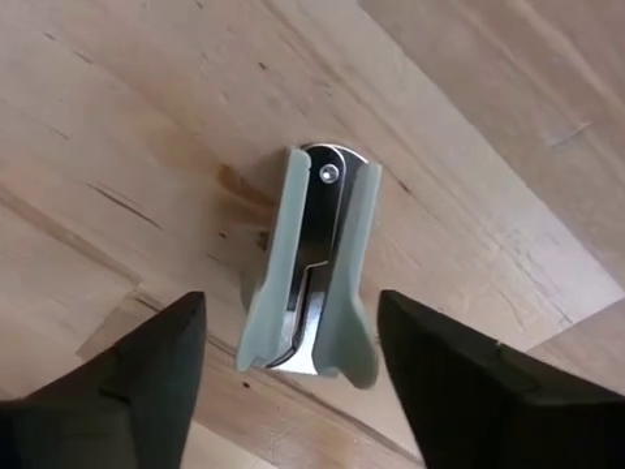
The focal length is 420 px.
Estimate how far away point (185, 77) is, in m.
0.095
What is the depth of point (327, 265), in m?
0.094
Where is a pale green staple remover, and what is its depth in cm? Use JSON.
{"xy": [305, 262], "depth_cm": 9.4}
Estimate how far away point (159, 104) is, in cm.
9.8
